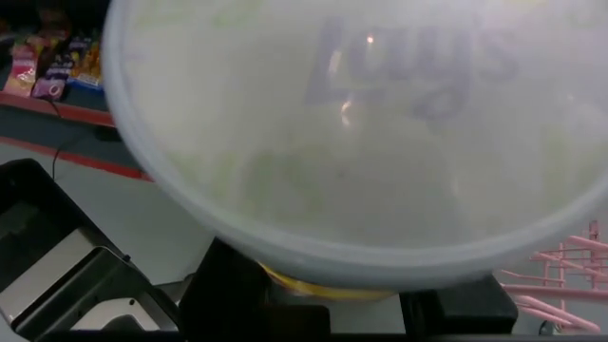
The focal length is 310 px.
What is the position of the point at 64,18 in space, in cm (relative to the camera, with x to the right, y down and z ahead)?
(-74.5, -47.6, 96.7)

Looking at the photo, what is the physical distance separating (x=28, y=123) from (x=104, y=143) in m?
0.456

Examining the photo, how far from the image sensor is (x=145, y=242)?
114.1 cm

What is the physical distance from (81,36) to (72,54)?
7.0 cm

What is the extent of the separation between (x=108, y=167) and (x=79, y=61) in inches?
20.99

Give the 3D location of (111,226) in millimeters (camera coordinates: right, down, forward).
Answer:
(-742, 218, 1203)

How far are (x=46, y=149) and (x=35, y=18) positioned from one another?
0.572 meters

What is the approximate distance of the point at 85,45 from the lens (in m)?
0.900

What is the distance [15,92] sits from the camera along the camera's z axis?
35.56 inches

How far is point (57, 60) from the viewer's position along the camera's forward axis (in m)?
0.911

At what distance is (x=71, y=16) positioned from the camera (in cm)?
96.0

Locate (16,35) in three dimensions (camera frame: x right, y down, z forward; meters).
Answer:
(-0.936, -0.443, 1.017)

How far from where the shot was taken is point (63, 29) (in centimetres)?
95.6

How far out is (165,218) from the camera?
45.60 inches

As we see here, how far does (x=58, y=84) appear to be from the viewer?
2.820 feet

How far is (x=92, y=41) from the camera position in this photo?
2.873 feet
